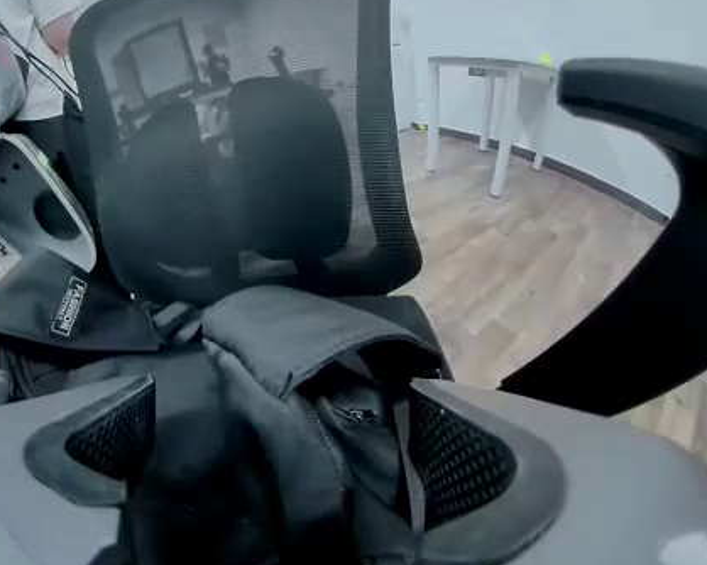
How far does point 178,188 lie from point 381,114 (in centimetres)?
26.4

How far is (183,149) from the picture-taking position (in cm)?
24.0

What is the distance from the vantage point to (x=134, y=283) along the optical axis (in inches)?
12.42

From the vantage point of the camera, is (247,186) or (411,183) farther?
(411,183)

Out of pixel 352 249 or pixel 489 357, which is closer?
pixel 352 249

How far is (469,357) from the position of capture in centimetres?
77.8

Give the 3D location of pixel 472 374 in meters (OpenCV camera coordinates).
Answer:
(0.349, 0.264, 0.739)

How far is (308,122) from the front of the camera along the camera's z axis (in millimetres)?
250

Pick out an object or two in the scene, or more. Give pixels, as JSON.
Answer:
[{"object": "bag", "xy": [305, 339]}]

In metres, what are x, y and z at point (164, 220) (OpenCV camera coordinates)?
(-0.248, -0.080, 0.271)

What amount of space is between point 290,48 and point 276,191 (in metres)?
0.17

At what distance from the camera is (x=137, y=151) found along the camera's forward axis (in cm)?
22.8

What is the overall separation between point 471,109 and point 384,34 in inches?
96.98

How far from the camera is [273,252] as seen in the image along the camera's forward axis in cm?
32.1

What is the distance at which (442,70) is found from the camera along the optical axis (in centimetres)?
198.7

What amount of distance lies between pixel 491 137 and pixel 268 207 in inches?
97.21

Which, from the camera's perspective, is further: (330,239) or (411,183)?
(411,183)

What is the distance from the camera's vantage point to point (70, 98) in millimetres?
274
